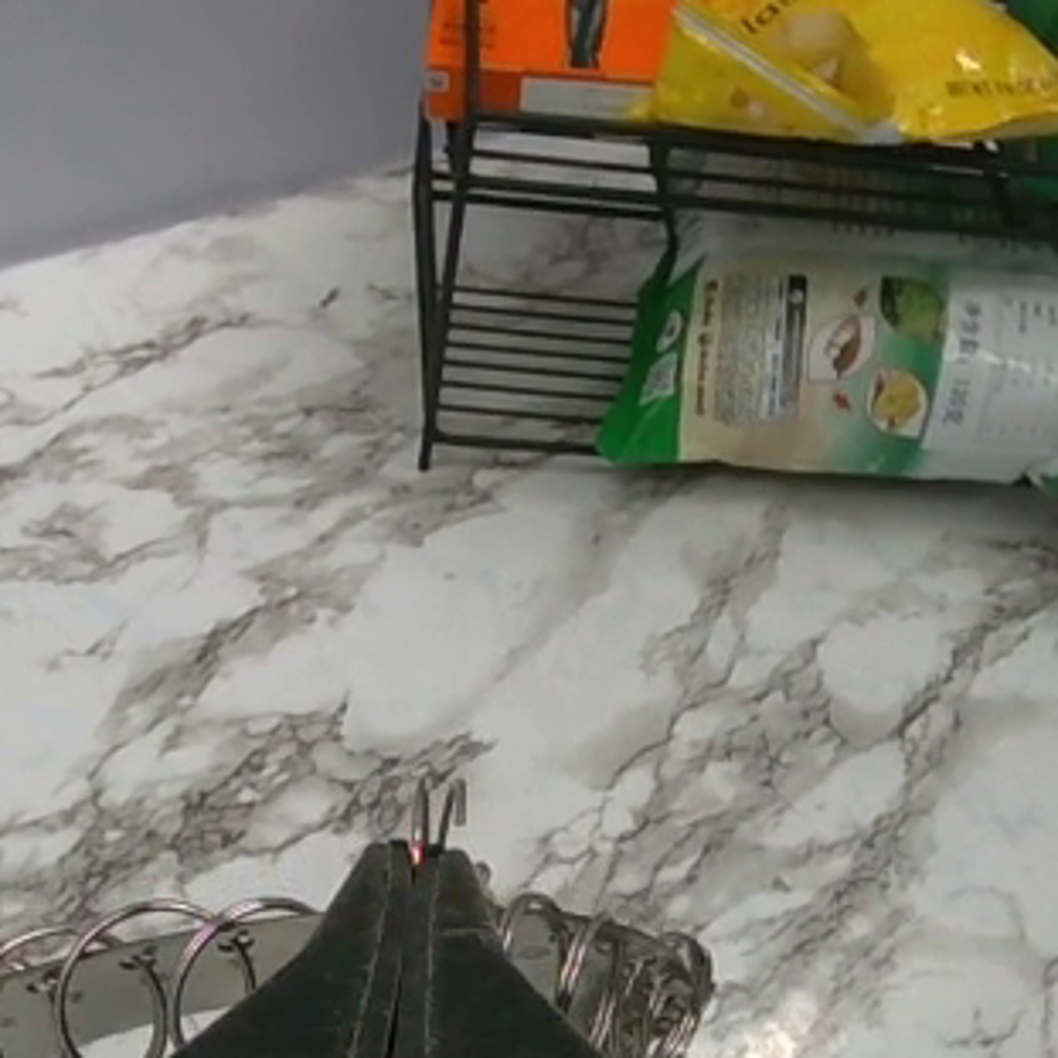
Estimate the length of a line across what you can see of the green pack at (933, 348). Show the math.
Physical size ≈ 9.4 cm
Endpoints: (916, 476), (948, 240)
Size in the image = sqrt((948 - 916)^2 + (476 - 240)^2) = 238 px
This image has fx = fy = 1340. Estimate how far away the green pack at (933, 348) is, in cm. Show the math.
Distance = focal length * physical size / size in the image = 1340 * 9.4 / 238 = 52.9 cm
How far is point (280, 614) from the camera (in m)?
0.525
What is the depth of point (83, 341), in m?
0.598
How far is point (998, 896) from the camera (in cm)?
49.4
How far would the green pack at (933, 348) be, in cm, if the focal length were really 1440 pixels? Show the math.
Distance = focal length * physical size / size in the image = 1440 * 9.4 / 238 = 56.9 cm
